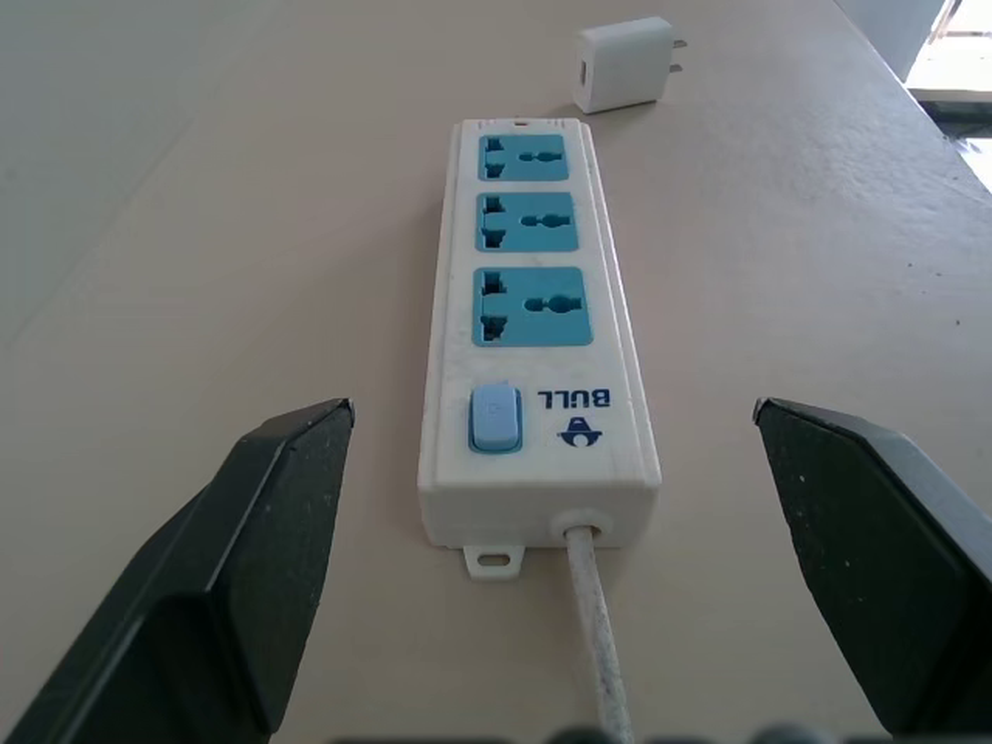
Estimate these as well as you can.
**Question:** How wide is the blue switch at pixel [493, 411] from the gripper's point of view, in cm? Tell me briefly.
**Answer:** The width across the blue switch at pixel [493, 411] works out to 1.2cm.

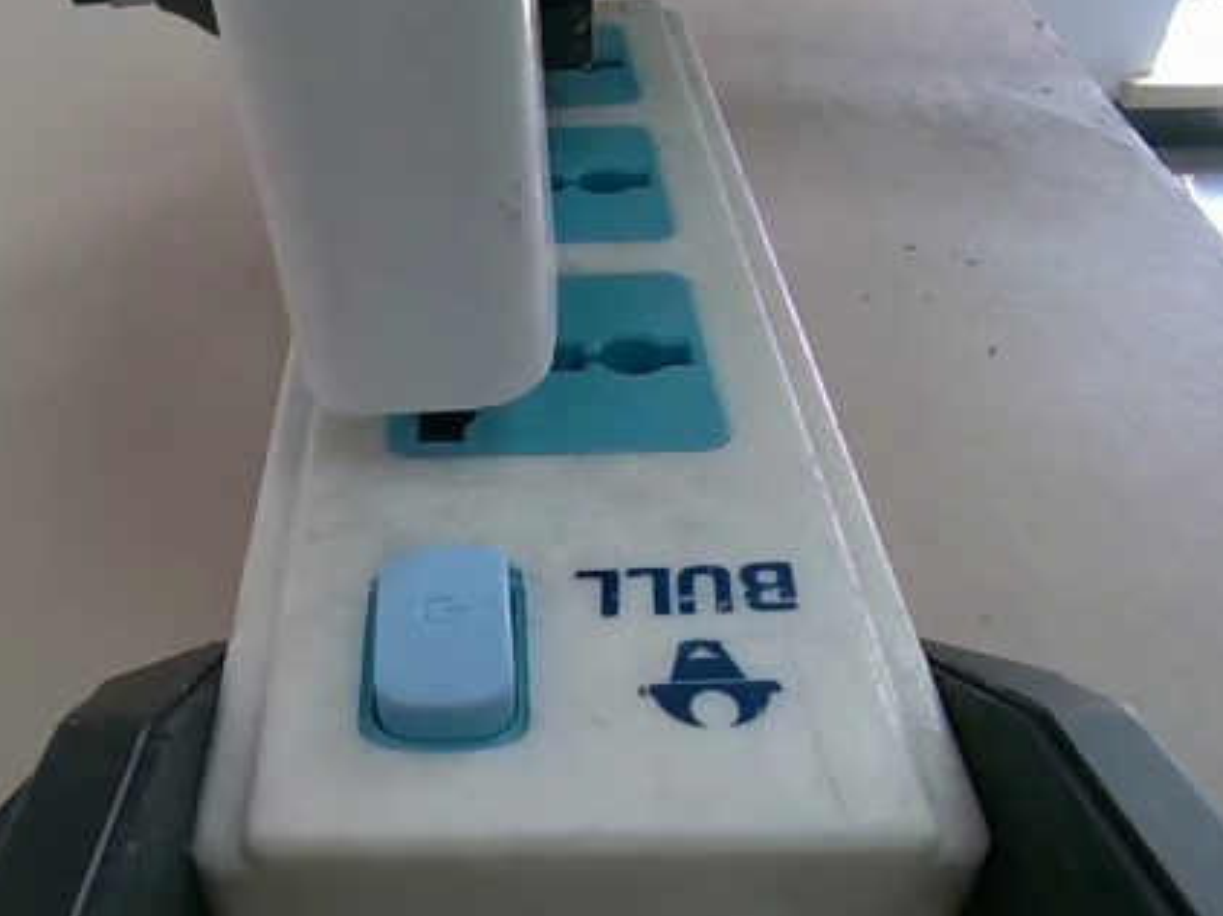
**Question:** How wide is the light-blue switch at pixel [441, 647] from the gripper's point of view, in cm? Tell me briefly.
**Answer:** The width across the light-blue switch at pixel [441, 647] works out to 1.1cm.

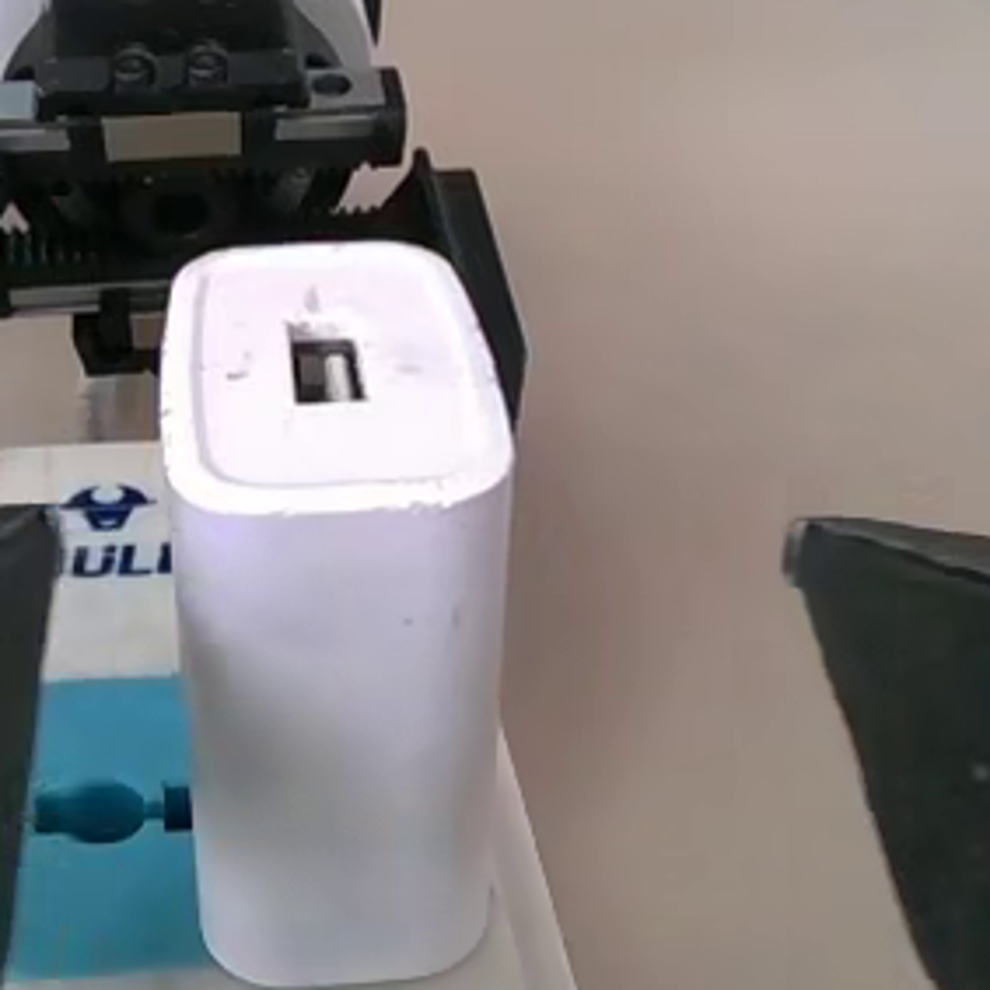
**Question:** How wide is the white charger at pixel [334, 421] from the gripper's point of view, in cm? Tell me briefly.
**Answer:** The width across the white charger at pixel [334, 421] works out to 2.4cm.

